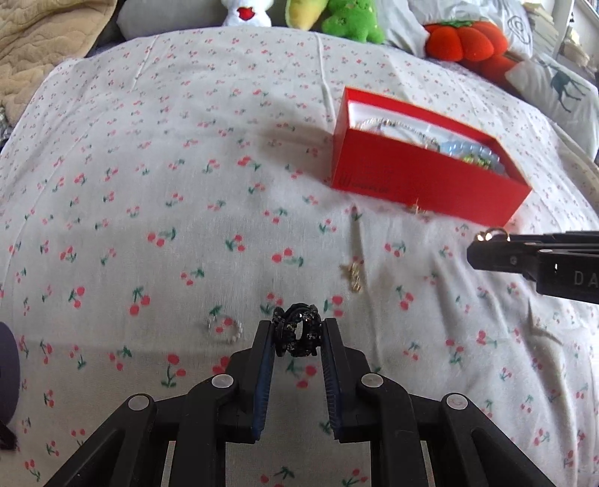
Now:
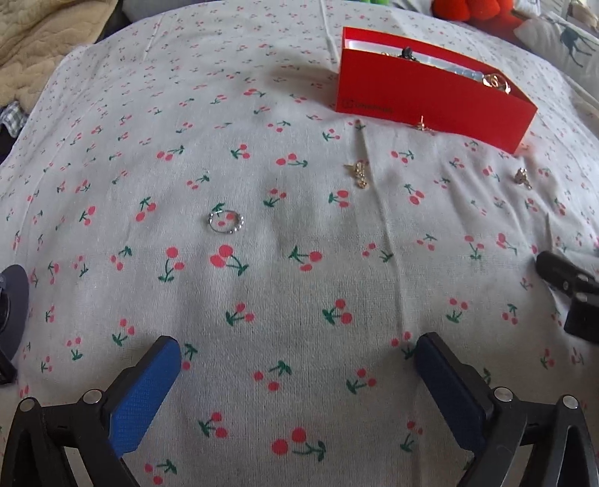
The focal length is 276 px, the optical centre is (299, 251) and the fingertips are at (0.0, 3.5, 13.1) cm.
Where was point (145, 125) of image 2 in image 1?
[133, 187]
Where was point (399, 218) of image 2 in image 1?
[389, 329]
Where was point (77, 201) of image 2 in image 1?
[63, 272]
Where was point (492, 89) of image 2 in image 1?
[487, 172]
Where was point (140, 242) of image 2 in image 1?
[138, 342]
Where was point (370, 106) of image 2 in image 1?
[366, 186]
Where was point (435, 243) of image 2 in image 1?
[419, 352]
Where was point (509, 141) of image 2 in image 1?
[498, 219]
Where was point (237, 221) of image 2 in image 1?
[236, 328]
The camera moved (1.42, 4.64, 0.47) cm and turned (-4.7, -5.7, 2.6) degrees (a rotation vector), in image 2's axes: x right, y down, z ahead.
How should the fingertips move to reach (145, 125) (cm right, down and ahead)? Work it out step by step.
Same point in image 1: (133, 187)
Lens distortion: too large to triangulate
Depth ≈ 18.9 cm
Right of the camera ≈ -13.0 cm
Down from the camera ≈ -10.7 cm
From the fingertips = (right, down, depth) - fingertips = (-13.0, -10.7, 18.9) - (0.0, 3.5, 13.1) = (-13.0, -14.2, 5.8) cm
Would the fingertips close on that exact spot? no
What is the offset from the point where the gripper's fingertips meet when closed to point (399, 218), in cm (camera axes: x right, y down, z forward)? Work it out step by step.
Same point in image 1: (389, 329)
Lens distortion: small
Without the rotation = (389, 329) rotated by (4.7, 5.7, -2.6) degrees = (421, 303)
Parallax in y = 303 - 218 = 85 px
Pixels from centre = 303 - 251 = 52 px
Depth = (focal length · move down - pixels from centre · move ahead) / parallax = (276 · 4.64 - 52 · 0.47) / 85 = (1280.64 - 24.44) / 85 = 1256.2 / 85 = 14.8 cm
Right of the camera ≈ 5.6 cm
Down from the camera ≈ -1.8 cm
From the fingertips = (right, down, depth) - fingertips = (5.6, -1.8, 14.8) - (0.0, 3.5, 13.1) = (5.6, -5.3, 1.7) cm
Would the fingertips close on that exact spot? no
